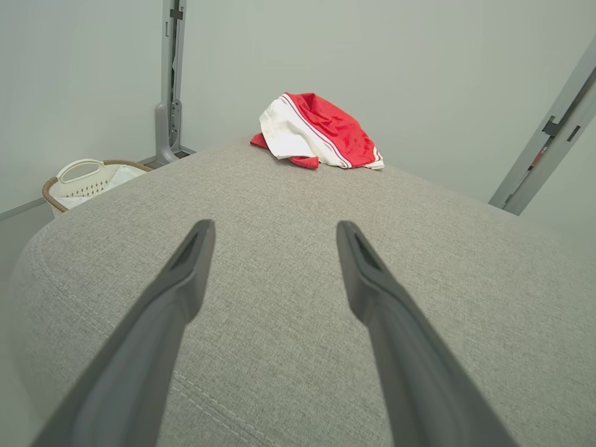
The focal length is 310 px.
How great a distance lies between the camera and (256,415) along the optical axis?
18.5 cm

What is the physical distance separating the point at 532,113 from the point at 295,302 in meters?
0.73

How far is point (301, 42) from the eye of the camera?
766mm

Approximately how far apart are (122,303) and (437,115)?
76.6 centimetres

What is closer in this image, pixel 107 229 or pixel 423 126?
pixel 107 229

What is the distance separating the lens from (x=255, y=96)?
0.87 metres

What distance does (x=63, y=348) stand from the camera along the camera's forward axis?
8.28 inches

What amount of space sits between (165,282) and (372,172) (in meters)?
0.44

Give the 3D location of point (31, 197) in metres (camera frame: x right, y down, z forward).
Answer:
(-0.594, -0.057, 0.600)

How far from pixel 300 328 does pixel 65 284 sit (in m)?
0.19

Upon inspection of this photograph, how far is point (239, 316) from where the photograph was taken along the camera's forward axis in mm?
222

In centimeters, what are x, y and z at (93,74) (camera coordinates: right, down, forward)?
(-46.5, -34.2, 62.1)

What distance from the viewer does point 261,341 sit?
0.702ft

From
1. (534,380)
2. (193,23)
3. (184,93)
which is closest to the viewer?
(534,380)

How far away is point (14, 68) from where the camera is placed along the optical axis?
1.560ft

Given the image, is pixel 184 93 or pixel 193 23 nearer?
pixel 193 23

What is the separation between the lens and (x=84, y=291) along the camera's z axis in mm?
215

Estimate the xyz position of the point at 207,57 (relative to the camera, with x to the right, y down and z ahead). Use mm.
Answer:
(-275, -507, 871)

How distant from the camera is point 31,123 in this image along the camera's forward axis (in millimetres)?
541

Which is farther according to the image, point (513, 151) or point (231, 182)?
point (513, 151)

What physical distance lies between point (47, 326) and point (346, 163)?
39.9cm

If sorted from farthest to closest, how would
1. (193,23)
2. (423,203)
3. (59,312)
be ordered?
(193,23) → (423,203) → (59,312)

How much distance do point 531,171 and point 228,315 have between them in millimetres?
796
